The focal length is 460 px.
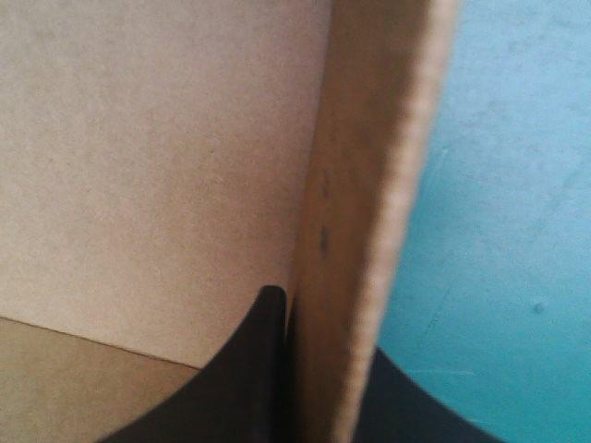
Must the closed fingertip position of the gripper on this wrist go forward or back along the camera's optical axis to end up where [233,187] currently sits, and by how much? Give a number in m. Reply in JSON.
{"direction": "forward", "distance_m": 0.047}

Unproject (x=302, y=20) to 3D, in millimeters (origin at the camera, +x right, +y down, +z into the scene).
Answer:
(3, -59, 152)

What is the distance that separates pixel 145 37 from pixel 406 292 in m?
0.131

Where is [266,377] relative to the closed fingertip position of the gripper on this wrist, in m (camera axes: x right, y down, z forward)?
(-0.006, -0.002, -0.045)

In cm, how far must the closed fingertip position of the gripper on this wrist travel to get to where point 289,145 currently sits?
6.5

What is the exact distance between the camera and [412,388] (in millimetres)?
75

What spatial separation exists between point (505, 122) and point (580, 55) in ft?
0.093

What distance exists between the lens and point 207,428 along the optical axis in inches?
2.41

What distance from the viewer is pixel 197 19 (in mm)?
156

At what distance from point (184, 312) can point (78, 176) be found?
6.7 centimetres

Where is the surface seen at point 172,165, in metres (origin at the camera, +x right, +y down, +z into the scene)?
(-0.045, -0.013, 0.170)

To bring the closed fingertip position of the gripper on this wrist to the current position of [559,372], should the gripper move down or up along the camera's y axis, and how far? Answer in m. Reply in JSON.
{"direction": "down", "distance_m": 0.032}

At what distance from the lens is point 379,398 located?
0.234ft

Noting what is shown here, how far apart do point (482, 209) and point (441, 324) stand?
0.047 meters

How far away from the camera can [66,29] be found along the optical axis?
16.0 cm

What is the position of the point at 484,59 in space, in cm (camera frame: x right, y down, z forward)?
(6.1, -4.5, 14.7)

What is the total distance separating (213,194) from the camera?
6.72 inches

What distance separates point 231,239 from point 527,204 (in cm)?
10.6

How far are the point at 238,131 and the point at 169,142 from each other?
0.026 meters

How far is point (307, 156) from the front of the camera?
0.528ft

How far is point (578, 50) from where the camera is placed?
0.467 ft

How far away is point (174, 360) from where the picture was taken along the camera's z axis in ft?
0.629
